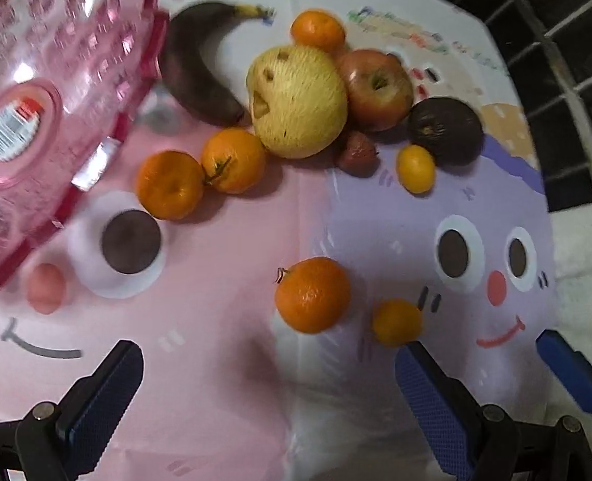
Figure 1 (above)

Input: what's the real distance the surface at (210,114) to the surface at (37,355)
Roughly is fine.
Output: 202 mm
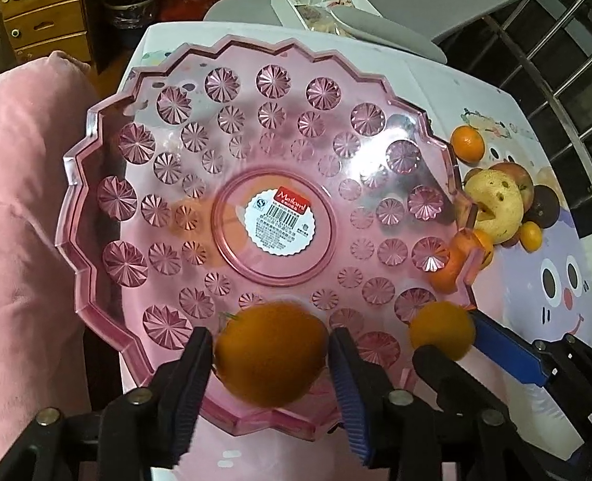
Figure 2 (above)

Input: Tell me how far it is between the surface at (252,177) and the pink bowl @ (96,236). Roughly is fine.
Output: 133 mm
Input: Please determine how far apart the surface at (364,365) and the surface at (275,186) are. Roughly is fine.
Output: 183 mm
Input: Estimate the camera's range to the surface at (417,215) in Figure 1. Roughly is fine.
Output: 244 mm
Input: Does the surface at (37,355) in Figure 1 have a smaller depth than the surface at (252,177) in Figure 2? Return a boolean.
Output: true
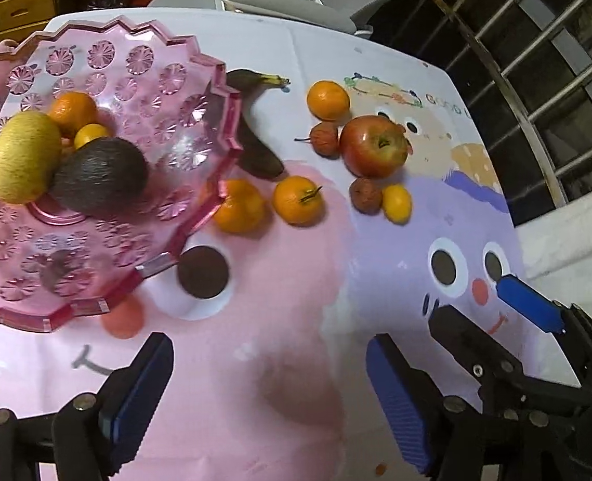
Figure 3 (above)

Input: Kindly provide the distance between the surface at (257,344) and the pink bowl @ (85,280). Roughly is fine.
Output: 132 mm
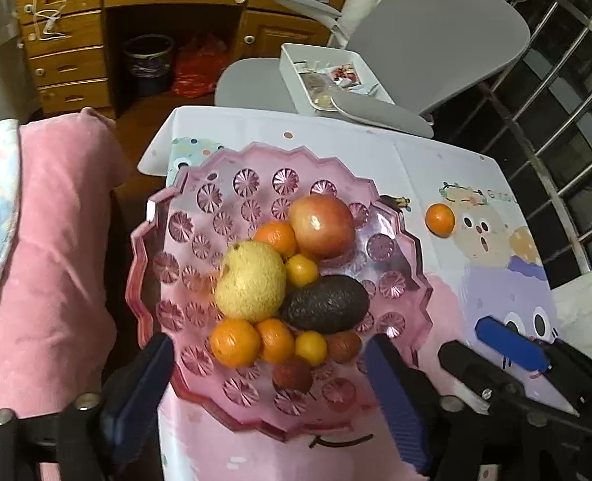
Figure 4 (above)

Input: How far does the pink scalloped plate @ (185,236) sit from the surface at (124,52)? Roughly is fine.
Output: 1312 mm
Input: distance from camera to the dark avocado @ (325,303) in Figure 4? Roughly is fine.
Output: 276 mm
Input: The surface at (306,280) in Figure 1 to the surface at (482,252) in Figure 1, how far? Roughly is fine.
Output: 190 mm
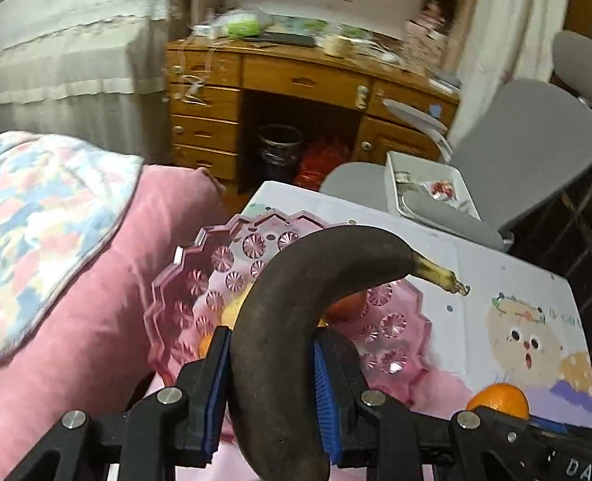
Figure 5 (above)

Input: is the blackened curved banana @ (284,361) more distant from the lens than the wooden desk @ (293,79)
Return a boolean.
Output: false
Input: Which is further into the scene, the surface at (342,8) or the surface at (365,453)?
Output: the surface at (342,8)
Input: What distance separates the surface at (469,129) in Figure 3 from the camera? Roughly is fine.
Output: 452 mm
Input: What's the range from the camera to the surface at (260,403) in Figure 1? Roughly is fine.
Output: 188 mm
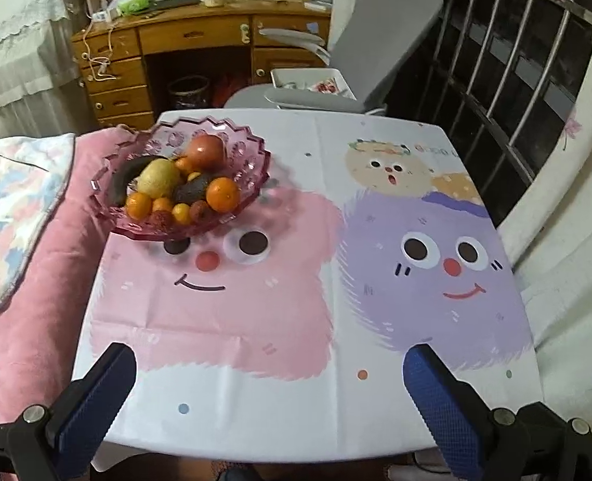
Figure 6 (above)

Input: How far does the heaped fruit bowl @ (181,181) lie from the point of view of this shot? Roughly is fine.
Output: 475 mm
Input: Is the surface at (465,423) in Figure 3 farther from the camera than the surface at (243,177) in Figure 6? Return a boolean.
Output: false
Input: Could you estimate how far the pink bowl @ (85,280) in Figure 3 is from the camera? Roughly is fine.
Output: 163 mm
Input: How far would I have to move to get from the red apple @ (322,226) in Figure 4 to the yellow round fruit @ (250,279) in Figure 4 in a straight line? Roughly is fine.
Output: 85 mm
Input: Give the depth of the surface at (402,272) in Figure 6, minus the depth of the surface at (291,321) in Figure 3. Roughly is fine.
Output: 201 mm
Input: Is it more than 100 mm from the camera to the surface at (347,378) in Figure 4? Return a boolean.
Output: true
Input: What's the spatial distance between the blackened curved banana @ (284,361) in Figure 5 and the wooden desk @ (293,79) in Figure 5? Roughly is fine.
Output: 1205 mm
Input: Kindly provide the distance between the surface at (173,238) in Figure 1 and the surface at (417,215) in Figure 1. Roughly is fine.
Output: 184 mm
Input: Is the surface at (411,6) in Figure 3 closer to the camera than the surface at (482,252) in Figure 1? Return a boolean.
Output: false
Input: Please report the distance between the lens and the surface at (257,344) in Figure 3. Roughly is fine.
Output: 232 mm
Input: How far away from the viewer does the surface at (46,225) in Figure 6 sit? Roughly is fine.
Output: 599 mm
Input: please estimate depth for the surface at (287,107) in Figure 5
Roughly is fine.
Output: 1583 mm
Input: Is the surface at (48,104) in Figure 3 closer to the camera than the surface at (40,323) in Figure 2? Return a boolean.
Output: true
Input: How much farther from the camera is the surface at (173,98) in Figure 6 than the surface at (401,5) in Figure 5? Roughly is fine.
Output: 352 mm
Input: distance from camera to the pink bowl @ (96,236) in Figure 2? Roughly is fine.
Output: 149 mm
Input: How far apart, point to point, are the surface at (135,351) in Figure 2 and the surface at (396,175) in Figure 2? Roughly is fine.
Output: 227 mm
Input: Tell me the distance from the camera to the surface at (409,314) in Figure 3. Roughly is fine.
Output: 288 mm
